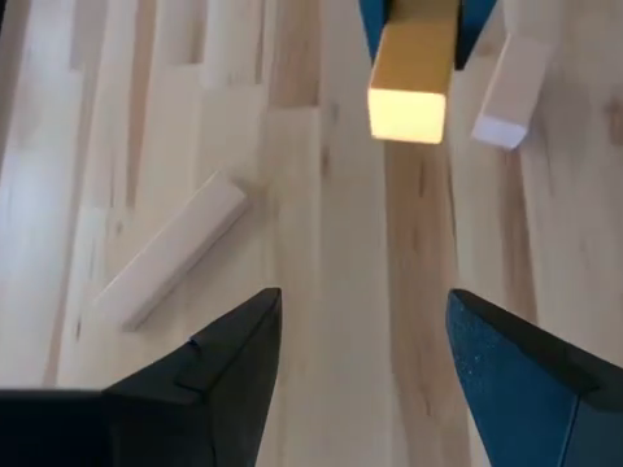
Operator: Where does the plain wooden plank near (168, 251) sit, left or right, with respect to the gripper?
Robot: Left, that's it.
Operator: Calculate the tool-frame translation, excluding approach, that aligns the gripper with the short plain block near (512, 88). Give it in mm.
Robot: The gripper should go 98 mm to the right and 54 mm up.
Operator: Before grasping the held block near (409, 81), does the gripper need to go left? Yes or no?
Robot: No.
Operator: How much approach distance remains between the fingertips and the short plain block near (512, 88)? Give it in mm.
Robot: Looks like 173 mm.
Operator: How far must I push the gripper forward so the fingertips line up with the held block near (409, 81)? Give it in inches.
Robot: I'd say 2.7 in.
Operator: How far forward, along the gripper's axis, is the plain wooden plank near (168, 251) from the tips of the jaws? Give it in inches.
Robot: About 6.3 in, forward only.
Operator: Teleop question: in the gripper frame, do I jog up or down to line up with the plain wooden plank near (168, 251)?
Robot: The gripper should go down.
